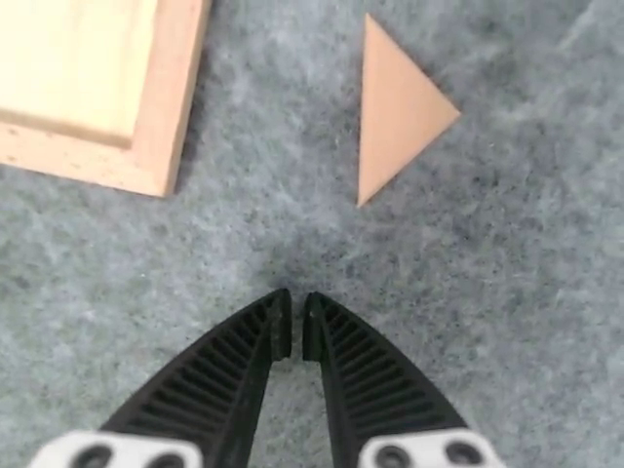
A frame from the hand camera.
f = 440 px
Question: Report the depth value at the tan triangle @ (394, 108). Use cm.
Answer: 11.2 centimetres.

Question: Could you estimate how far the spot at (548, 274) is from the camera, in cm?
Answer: 13.2 centimetres.

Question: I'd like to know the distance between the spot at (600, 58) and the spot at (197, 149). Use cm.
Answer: 11.7 centimetres.

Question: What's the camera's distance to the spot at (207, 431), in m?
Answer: 0.078 metres.

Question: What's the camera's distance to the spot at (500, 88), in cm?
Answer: 12.4 centimetres.

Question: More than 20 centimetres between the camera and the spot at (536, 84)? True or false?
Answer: False.

